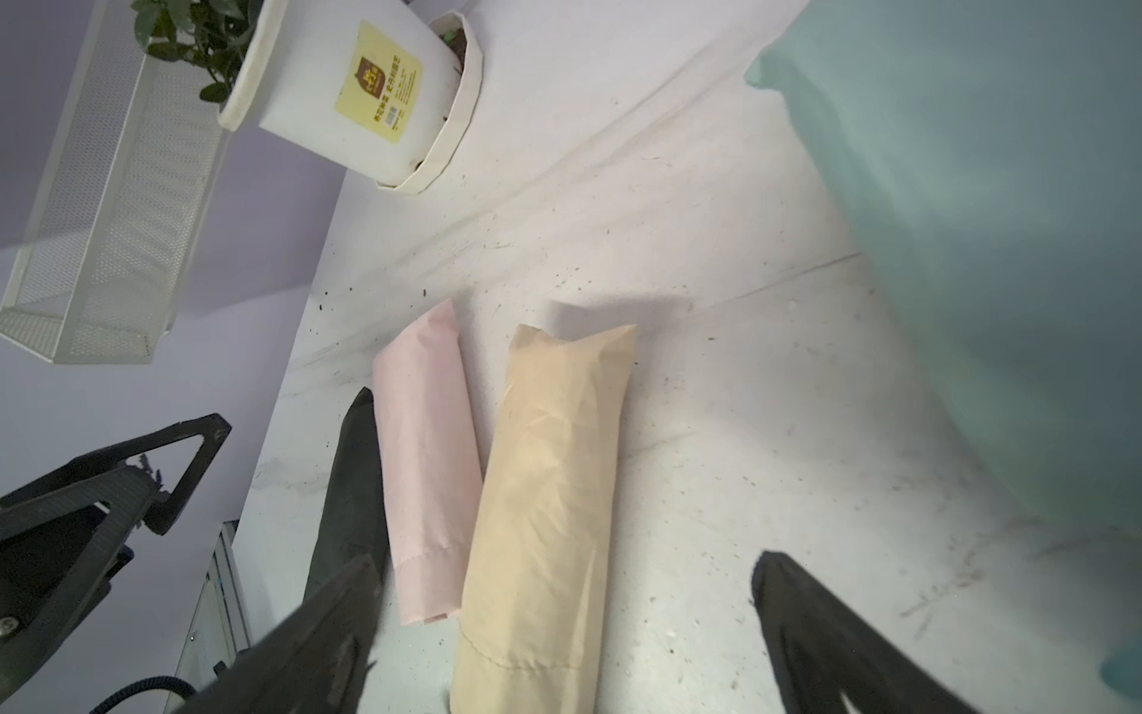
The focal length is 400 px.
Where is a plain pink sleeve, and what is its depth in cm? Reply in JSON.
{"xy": [426, 432], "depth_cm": 24.7}
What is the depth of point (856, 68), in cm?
12.6
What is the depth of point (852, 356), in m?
0.147
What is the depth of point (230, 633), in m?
0.480
